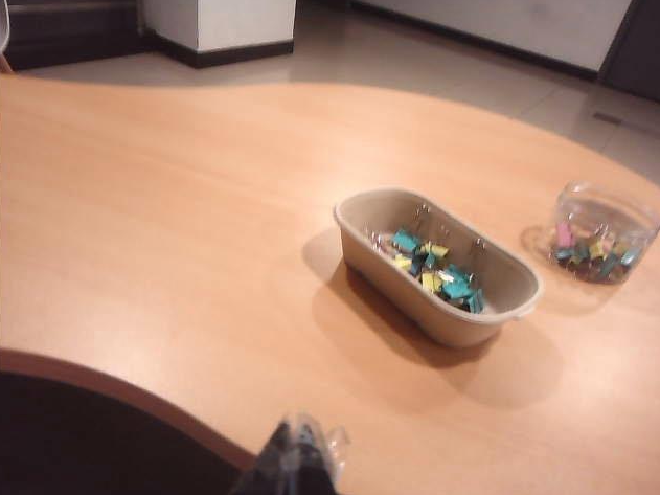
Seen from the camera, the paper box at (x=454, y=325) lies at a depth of 34.7cm.
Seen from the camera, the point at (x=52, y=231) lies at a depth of 42.1cm.
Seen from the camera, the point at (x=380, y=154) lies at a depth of 66.0cm.
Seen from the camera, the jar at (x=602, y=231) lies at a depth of 46.8cm.
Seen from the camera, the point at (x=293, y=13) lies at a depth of 353.8cm.
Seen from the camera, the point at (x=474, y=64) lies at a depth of 415.4cm.
